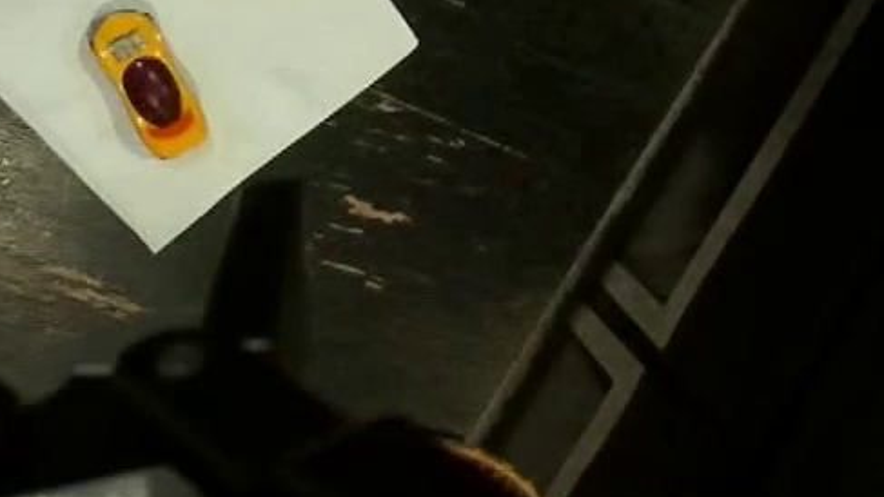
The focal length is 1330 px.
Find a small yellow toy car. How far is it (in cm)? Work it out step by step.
Location: (127, 40)
Endpoints: (110, 12), (185, 153)
Size in pixels = √((185 − 110)² + (153 − 12)²) = 160 px
Actual size ≈ 7.4 cm
Depth = focal length × actual size / size in pixels = 1330 × 7.4 / 160 = 61.5 cm
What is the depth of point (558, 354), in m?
1.244
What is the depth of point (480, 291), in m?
0.729
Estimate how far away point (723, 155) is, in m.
1.182
